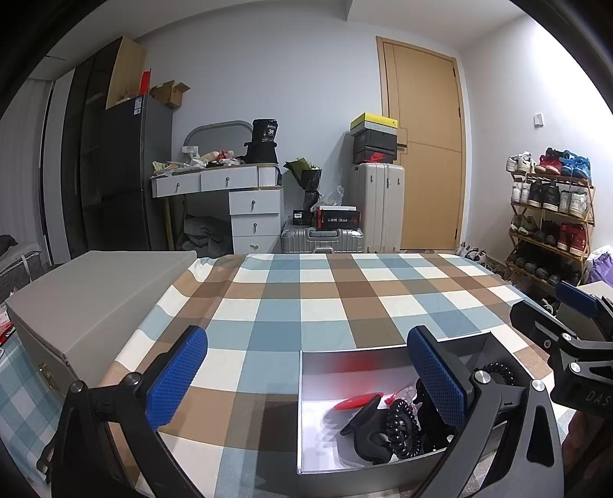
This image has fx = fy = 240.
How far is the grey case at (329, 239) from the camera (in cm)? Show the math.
Physical size: about 45.7 cm
Opposite edges: (281, 239), (363, 239)
Size in pixels = 363 - 281 = 82 px
Depth = focal length * physical size / size in pixels = 240 * 45.7 / 82 = 133.8 cm
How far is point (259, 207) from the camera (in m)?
1.46
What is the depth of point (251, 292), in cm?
38.6
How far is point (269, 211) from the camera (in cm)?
147.5
